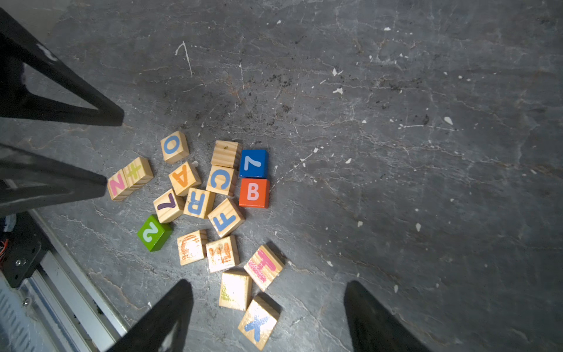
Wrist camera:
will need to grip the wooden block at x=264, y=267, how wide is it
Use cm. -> It's about 2.9 cm across.
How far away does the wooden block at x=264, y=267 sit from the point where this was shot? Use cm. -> Estimated at 19.7 cm.
